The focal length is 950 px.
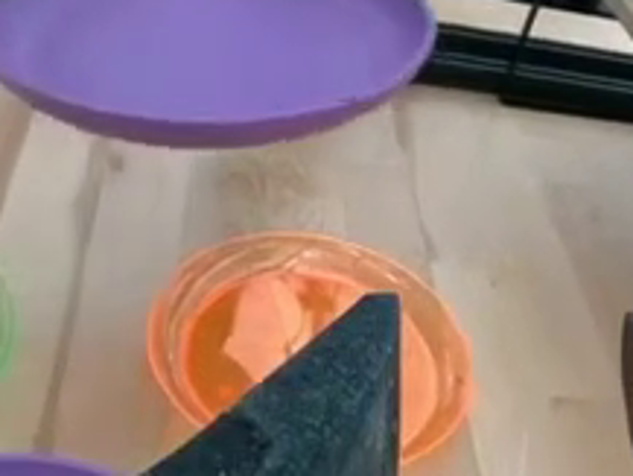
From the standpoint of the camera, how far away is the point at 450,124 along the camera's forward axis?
2.164 feet

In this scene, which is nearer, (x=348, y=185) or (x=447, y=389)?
(x=447, y=389)

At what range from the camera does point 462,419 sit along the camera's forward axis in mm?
448

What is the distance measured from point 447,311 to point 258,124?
0.213 meters

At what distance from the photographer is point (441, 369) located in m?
0.467

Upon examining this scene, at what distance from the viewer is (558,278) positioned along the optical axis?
0.546 meters

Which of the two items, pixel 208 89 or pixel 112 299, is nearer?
pixel 208 89

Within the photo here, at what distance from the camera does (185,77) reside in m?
0.362

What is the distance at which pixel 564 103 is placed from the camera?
0.706 metres

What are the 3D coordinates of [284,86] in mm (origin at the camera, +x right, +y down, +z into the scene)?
(-12, -58, 359)

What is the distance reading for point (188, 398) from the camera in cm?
42.6

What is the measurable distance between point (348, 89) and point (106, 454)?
0.584ft

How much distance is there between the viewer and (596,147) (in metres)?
0.676

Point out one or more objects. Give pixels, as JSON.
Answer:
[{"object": "orange plate", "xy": [301, 337]}]

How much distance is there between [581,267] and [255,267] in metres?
0.200

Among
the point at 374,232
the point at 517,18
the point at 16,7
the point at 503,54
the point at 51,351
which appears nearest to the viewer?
the point at 16,7

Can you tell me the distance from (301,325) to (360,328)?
1.246ft

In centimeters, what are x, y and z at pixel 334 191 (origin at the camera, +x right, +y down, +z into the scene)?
(1.2, -2.9, 57.0)
